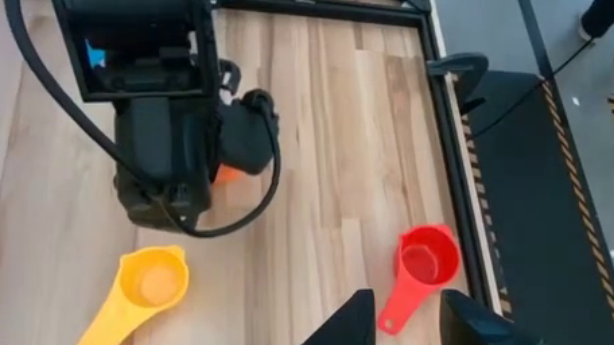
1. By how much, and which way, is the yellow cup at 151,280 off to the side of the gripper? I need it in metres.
0.242 metres left.
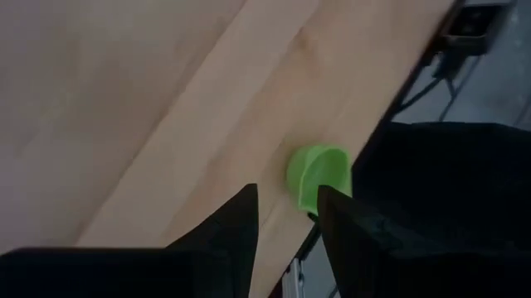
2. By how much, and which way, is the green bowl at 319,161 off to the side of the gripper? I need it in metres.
0.039 metres right.
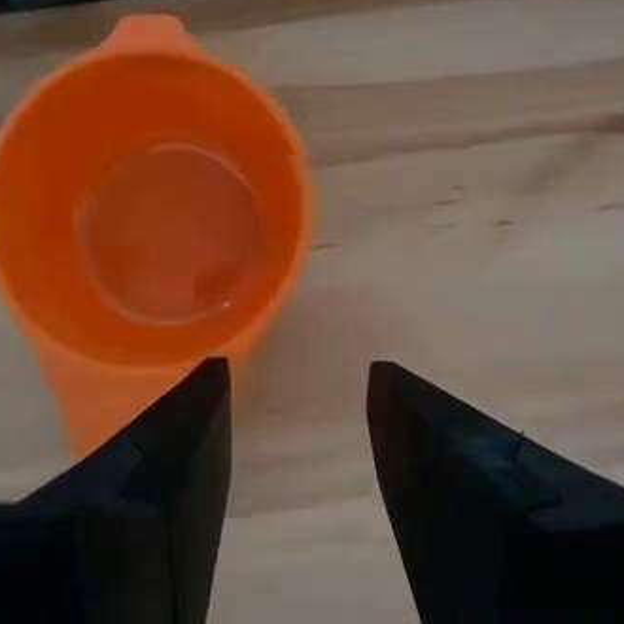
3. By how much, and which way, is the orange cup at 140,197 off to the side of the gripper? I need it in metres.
0.049 metres left.
